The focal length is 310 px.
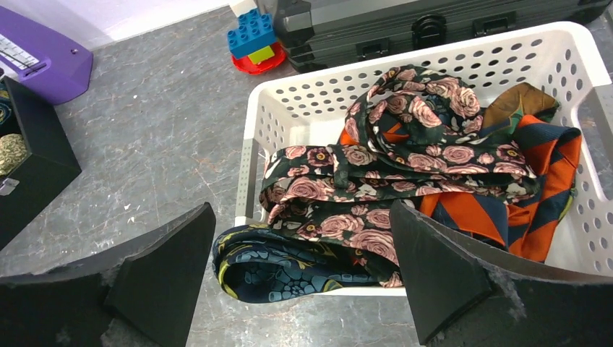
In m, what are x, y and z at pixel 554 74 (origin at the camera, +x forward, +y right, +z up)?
(0.269, 0.216, 0.087)

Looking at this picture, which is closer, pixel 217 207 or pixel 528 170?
pixel 528 170

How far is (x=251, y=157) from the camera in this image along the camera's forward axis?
302mm

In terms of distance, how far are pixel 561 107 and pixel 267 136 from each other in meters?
0.268

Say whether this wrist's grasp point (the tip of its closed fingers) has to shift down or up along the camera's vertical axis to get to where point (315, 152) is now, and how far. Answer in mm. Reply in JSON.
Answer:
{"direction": "up", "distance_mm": 36}

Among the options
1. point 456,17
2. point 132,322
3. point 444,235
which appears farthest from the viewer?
point 456,17

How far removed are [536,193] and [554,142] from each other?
41 millimetres

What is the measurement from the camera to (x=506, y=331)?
6.6 centimetres

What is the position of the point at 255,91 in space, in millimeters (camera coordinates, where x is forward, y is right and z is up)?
(330, -52, 88)

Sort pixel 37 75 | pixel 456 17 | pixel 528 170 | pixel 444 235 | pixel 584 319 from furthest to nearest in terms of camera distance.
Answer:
1. pixel 37 75
2. pixel 456 17
3. pixel 528 170
4. pixel 444 235
5. pixel 584 319

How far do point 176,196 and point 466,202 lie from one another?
1.159 feet

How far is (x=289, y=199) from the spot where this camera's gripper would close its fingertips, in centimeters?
11.3

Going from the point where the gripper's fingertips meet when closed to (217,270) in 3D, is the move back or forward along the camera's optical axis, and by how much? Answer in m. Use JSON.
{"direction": "forward", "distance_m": 0.073}

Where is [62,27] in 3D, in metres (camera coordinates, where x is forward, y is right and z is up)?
(0.620, -0.485, 0.294)

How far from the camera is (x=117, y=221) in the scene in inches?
17.57

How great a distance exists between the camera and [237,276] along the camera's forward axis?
0.739ft

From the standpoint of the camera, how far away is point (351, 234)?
8.82 inches

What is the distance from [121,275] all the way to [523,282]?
8.9cm

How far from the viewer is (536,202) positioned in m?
0.245

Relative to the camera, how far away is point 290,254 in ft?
0.787

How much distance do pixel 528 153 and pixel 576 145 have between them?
0.030 m

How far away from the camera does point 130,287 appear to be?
0.260ft

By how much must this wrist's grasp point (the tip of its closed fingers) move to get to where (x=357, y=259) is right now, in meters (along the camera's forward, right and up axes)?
(0.090, 0.042, -0.049)

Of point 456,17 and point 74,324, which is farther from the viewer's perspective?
point 456,17

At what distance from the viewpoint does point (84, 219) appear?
0.471 m

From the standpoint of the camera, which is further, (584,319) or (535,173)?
(535,173)

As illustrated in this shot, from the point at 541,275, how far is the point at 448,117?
0.243m
